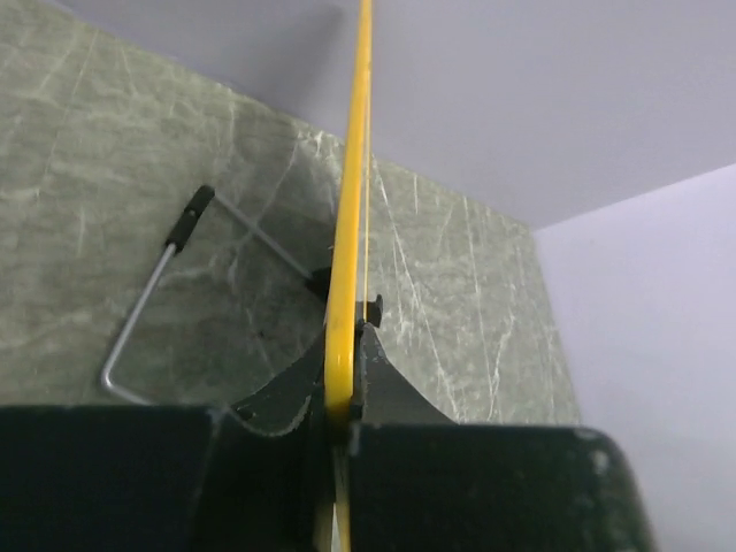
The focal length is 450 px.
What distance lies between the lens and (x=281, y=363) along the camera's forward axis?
1.053 ft

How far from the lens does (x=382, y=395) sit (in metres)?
0.086

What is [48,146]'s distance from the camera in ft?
0.771

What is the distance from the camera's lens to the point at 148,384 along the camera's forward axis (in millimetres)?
243

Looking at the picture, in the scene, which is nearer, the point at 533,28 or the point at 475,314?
the point at 533,28

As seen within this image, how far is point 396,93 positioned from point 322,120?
73 mm

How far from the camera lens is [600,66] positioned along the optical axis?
423 millimetres

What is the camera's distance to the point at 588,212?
931 mm

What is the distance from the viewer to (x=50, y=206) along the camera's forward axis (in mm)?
228

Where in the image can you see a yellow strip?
(351, 207)

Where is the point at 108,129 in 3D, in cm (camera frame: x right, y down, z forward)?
(-15.3, -8.9, 26.4)

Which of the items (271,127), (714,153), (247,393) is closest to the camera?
(247,393)

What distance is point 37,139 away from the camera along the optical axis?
231 mm

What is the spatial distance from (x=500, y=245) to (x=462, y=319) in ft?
0.820

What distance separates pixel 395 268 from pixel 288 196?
15.2 centimetres

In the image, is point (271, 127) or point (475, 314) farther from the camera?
point (475, 314)

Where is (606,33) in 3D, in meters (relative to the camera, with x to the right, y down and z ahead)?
(0.205, -0.209, 0.379)

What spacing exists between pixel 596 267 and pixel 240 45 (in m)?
0.836
